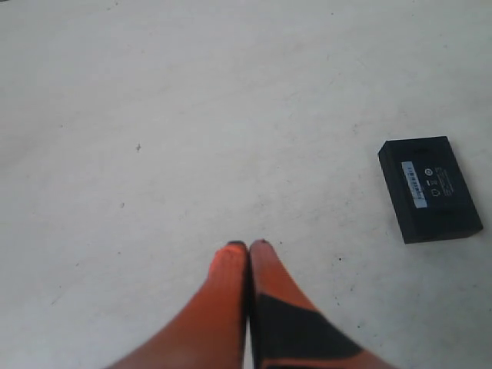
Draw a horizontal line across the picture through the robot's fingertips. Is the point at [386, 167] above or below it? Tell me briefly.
The point at [386, 167] appears above the robot's fingertips in the picture.
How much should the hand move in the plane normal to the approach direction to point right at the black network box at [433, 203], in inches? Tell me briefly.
Go 5.6 in to the right and 2.3 in down.
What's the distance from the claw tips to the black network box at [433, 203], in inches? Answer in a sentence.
The gap from the gripper tips to the black network box at [433, 203] is around 8.9 in.
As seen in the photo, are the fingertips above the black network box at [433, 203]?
No.
